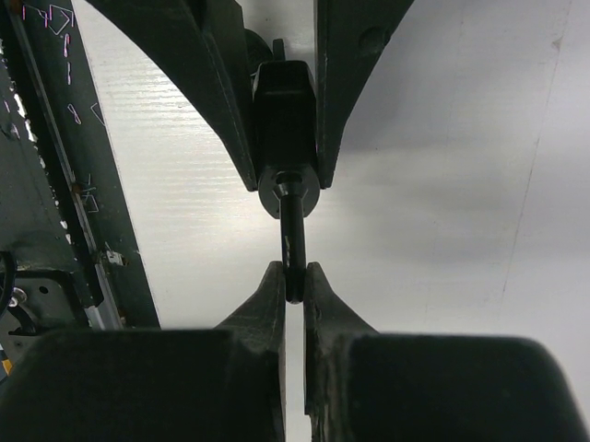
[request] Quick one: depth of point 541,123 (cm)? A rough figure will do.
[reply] 18
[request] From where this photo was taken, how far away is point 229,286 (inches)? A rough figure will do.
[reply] 10
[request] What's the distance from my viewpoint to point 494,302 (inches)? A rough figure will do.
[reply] 9
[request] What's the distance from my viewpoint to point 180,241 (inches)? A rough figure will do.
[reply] 9
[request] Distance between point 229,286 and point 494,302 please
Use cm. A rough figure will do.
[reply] 18
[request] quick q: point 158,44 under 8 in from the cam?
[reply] yes
